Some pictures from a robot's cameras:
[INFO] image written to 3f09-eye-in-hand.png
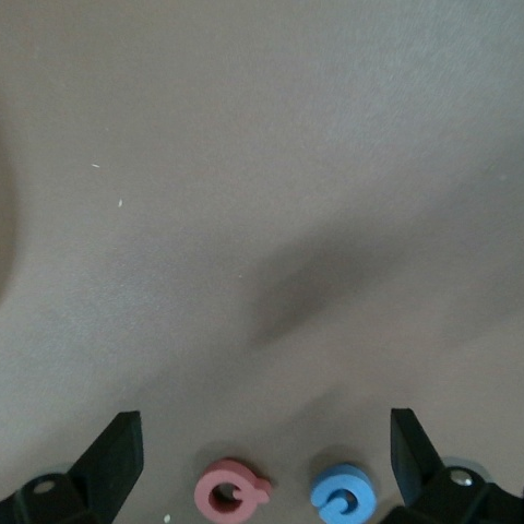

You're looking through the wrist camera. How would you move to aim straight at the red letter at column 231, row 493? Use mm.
22 mm to the left and 70 mm down
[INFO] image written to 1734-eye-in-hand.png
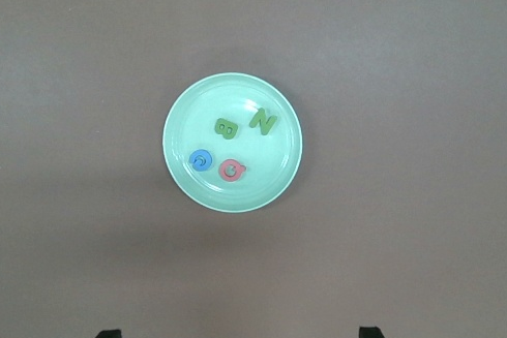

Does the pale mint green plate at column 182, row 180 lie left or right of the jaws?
left
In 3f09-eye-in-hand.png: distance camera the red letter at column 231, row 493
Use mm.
225 mm
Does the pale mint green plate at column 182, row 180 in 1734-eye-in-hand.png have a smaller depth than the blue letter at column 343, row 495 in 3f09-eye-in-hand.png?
nope
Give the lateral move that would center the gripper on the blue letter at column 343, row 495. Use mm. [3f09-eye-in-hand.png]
37 mm to the right
